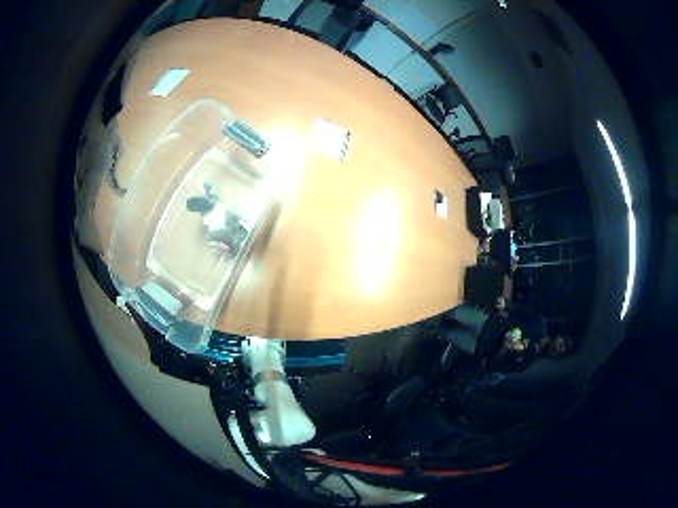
Find an orange-brown wooden table and give the pixel.
[371, 233]
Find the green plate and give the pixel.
no green plate visible
